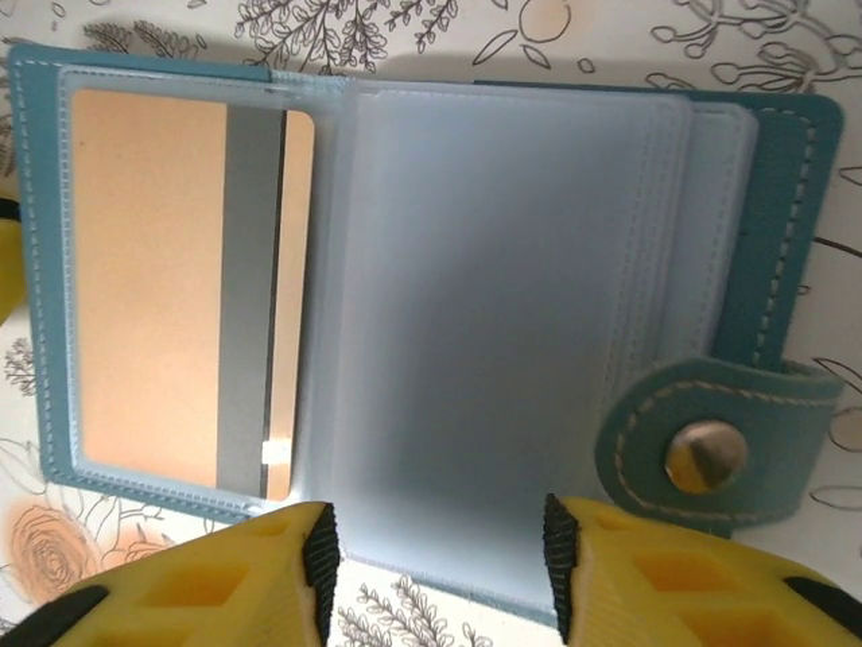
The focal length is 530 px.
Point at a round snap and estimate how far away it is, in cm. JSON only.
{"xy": [707, 452], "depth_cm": 7.8}
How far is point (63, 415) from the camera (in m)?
0.137
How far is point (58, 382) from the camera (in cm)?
13.5
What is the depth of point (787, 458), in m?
0.081
